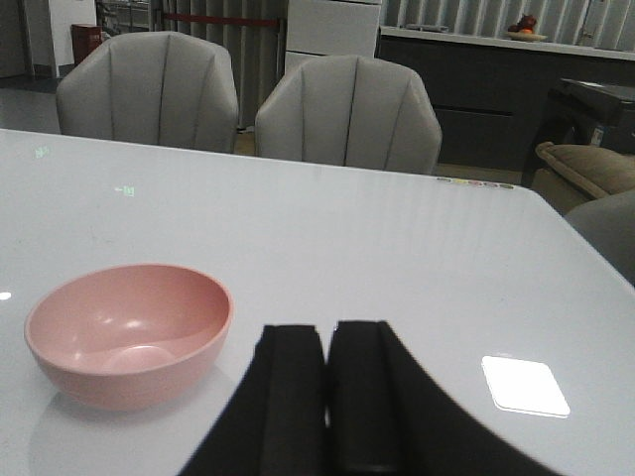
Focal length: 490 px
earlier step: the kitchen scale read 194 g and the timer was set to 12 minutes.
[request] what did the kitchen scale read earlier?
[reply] 194 g
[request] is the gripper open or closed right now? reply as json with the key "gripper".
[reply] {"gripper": "closed"}
[request] Estimate depth: pixel (567, 395).
[reply] 15.4 inches
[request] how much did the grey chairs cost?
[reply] i can't tell what the chairs cost from a photo.
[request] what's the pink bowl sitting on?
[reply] the pink bowl is sitting on the white table.
